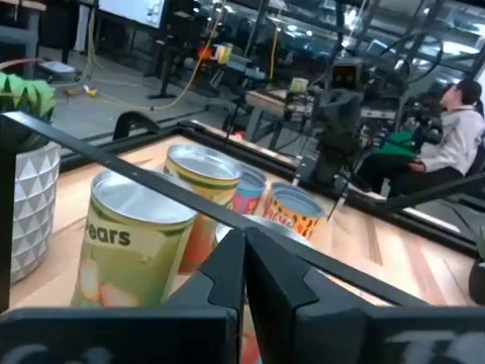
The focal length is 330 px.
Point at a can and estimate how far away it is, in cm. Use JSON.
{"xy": [138, 222], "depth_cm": 17.9}
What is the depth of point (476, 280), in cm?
50.4
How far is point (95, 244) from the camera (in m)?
0.188
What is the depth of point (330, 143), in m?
0.703
